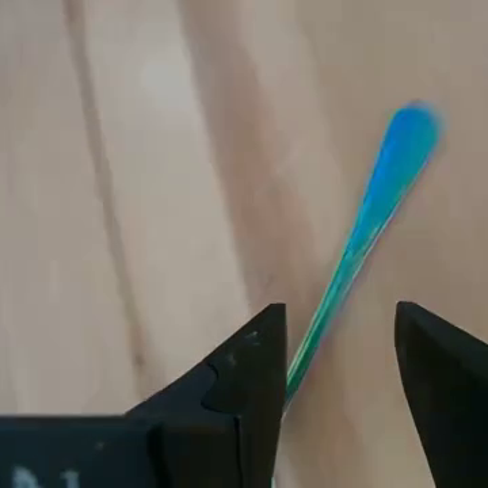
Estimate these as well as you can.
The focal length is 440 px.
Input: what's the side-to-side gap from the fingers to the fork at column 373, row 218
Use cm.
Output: right by 1.7 cm
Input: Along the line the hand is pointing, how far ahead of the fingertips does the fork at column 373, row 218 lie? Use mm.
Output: 64 mm
